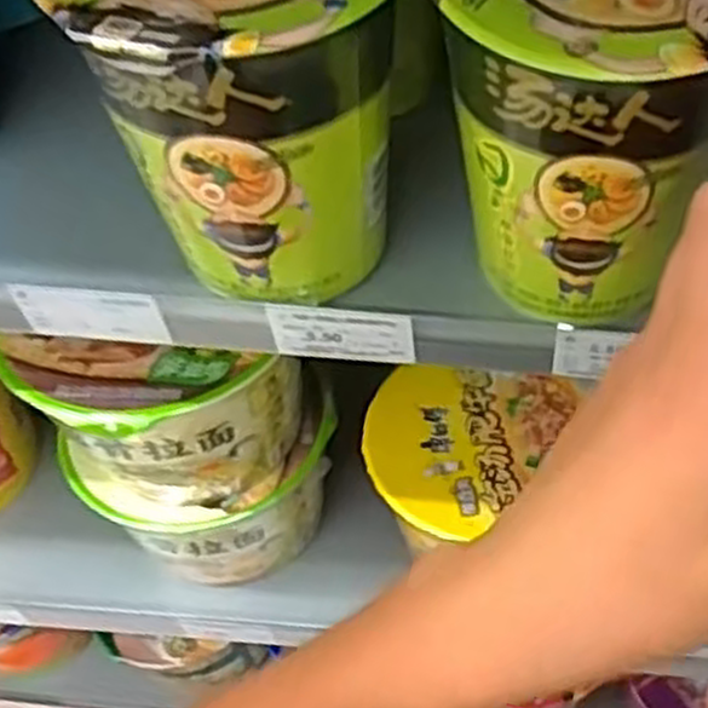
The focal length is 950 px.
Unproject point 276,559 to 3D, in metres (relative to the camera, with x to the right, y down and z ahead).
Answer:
(-0.044, 0.122, 0.562)

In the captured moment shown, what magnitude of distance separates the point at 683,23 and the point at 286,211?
0.444 feet

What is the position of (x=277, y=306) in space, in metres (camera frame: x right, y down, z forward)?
(-0.025, -0.015, 0.356)

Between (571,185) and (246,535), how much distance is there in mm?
304

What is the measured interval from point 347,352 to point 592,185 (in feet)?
0.383

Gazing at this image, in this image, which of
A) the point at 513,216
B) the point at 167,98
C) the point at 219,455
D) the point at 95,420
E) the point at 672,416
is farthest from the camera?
the point at 219,455

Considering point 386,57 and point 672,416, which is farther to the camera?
point 386,57

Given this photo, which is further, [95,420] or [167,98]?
[95,420]

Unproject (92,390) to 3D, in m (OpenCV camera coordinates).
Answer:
(-0.108, 0.018, 0.434)

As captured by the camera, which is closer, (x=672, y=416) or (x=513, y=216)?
(x=672, y=416)

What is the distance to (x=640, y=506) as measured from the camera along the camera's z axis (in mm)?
224

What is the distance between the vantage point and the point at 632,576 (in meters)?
0.223

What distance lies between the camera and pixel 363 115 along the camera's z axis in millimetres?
319

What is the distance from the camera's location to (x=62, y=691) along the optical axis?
0.832 metres

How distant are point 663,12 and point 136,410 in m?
0.265

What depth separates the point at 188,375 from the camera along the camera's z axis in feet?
1.431

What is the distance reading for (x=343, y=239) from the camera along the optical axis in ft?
1.145

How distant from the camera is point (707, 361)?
0.215 m

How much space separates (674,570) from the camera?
0.726 ft

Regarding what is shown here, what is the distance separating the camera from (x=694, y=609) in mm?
222

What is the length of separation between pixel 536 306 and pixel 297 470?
0.207 meters

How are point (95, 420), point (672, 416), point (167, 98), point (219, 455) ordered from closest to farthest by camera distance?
point (672, 416) < point (167, 98) < point (95, 420) < point (219, 455)

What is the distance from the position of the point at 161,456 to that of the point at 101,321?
9.8 cm
